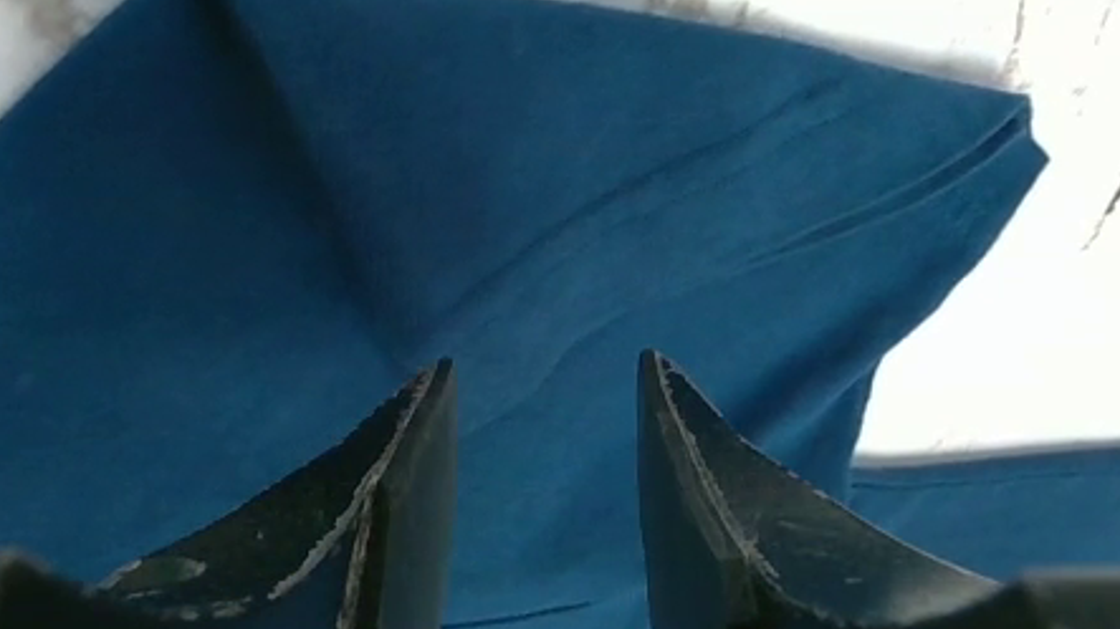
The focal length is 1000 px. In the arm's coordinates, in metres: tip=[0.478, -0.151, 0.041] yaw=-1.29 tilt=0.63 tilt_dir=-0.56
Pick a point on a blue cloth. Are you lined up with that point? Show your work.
Blue cloth: pixel (299, 183)
Going straight down, the gripper lands at: (487, 327)
Gap right in the image ≈ -0.027 m
Gap up in the image ≈ 0.031 m
Image right, in the arm's axes = (cos(yaw), sin(yaw)) = (cos(-1.29), sin(-1.29)) = (0.277, -0.961)
Image up, in the arm's axes = (-sin(yaw), cos(yaw)) = (0.961, 0.277)
Move = gap right * image right + gap up * image up = -0.027 * (0.277, -0.961) + 0.031 * (0.961, 0.277) = (0.022, 0.035) m
Goal = tip + move = (0.478, -0.151) + (0.022, 0.035) = (0.500, -0.116) m
Length of the move = sqrt(0.022^2 + 0.035^2) = 0.041 m
Lined up (within 0.02 m)? 0.041 >= 0.02, so no
